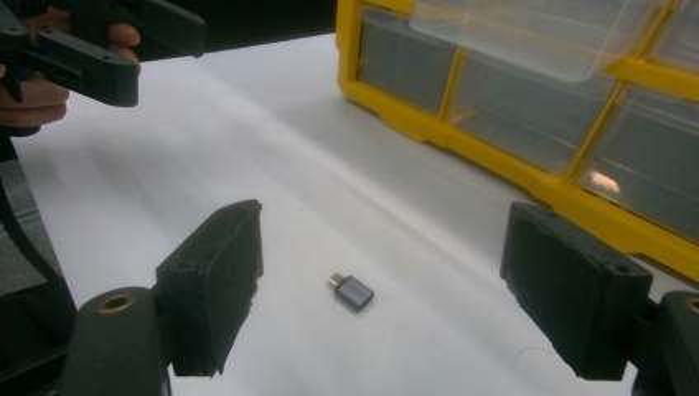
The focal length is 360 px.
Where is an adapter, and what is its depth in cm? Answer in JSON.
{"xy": [353, 291], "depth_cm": 20.5}
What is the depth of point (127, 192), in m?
0.263
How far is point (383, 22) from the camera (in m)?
0.339
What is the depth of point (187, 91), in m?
0.401
